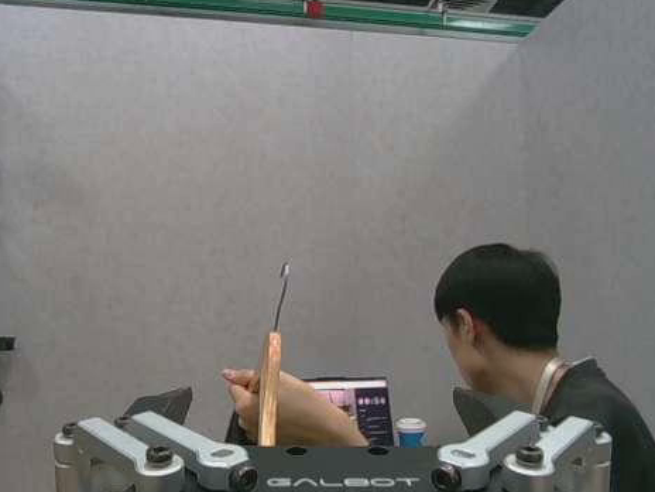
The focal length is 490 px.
- For this image, determine the depth of the spot at pixel (349, 403).
- 1.30 m
- Quick one: the spot at pixel (105, 48) or the spot at pixel (439, 4), which is farther out from the camera?
- the spot at pixel (439, 4)
- Give me the range from the camera to the spot at pixel (587, 293).
- 1.41 m
- i need the depth for the spot at pixel (576, 24)
- 1.47 m
- Could you estimate how far the spot at pixel (651, 95) is from the camera?
- 1.22 m
- What's the range from the camera to the spot at pixel (17, 276)?
- 1.31 m
